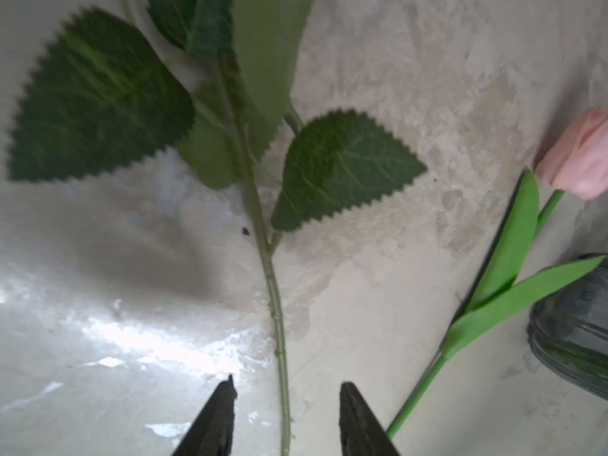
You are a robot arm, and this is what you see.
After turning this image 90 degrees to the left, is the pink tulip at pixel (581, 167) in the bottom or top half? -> top
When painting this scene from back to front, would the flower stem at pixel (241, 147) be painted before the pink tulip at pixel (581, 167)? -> no
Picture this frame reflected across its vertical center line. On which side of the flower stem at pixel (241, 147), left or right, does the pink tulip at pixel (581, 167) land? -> left
